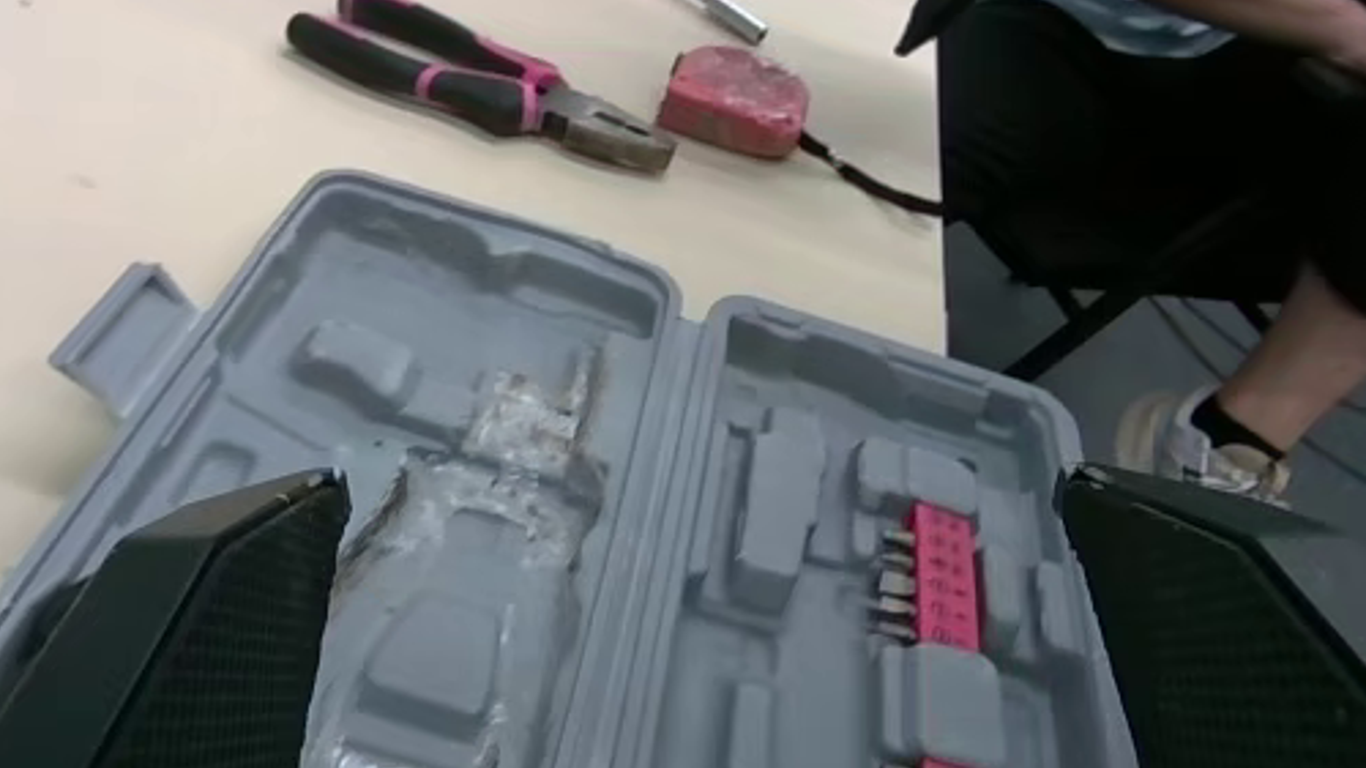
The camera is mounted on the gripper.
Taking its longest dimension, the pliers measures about 151 mm.
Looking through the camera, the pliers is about 411 mm away.
